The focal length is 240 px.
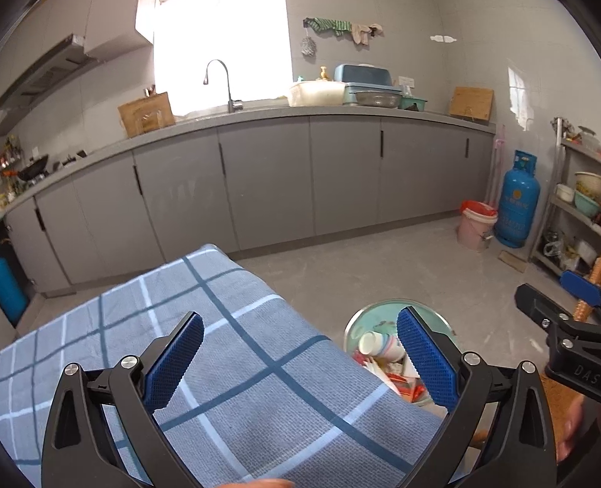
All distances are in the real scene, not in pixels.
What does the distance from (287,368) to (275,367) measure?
1.4 centimetres

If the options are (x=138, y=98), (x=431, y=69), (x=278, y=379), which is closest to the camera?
(x=278, y=379)

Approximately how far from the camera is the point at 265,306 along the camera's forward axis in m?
0.337

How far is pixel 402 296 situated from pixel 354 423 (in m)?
0.921

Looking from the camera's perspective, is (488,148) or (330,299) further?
(488,148)

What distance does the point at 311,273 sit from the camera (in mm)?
1189

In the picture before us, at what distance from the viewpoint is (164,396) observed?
0.197 feet

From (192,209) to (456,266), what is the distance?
143.6 cm

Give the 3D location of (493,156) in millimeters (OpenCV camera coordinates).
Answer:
(1608, -724, 1388)

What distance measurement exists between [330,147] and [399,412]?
3.714 ft

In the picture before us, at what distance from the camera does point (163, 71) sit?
1068mm

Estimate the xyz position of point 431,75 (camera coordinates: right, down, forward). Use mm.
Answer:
(1203, -1534, 1518)

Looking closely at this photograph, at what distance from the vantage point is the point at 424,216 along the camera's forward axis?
1508 millimetres

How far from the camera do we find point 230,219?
115.2 centimetres

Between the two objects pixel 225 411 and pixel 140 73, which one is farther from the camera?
pixel 140 73

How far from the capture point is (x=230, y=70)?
1211 mm

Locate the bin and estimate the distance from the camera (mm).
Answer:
(372, 318), 448 mm

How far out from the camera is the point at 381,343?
43.3 cm

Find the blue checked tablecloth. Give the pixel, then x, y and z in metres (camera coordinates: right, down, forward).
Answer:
[231,395], at (-0.076, 0.167, 0.216)
